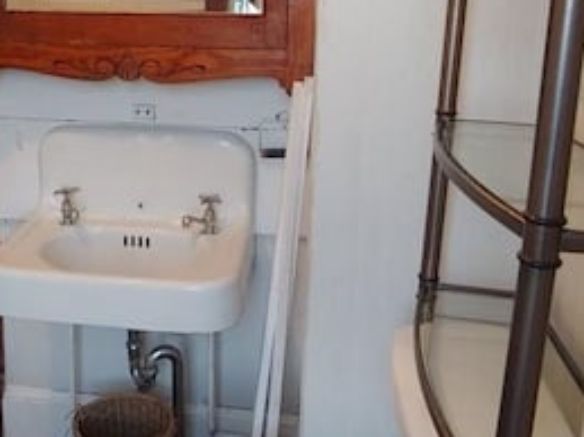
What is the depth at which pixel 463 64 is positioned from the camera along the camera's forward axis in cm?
127

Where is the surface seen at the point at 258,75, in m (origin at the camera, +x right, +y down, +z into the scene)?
(-0.08, -0.34, 1.69)

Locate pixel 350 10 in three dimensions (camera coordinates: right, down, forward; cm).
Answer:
(10, -37, 125)

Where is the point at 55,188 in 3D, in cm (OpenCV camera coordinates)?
(-66, -8, 193)

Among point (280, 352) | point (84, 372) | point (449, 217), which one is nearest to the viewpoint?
point (449, 217)

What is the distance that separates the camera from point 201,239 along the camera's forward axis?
1870 mm

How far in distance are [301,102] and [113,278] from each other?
0.56 m

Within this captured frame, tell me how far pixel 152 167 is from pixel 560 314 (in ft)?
3.66

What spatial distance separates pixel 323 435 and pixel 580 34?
1.06m

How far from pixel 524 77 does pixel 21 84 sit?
1.27m

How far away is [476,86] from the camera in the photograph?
1.27 m

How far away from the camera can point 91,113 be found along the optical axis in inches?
73.6

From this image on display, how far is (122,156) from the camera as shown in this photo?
192 cm

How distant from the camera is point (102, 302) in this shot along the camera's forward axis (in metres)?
1.57

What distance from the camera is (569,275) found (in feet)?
3.73

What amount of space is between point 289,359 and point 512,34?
109 centimetres

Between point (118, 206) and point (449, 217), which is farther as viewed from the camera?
point (118, 206)

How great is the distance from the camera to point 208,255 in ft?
5.88

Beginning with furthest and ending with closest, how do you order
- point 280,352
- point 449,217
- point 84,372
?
point 84,372 > point 280,352 > point 449,217

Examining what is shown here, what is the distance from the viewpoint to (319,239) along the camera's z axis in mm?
1370

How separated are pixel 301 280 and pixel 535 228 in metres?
1.27

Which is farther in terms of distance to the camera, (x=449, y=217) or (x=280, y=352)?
(x=280, y=352)
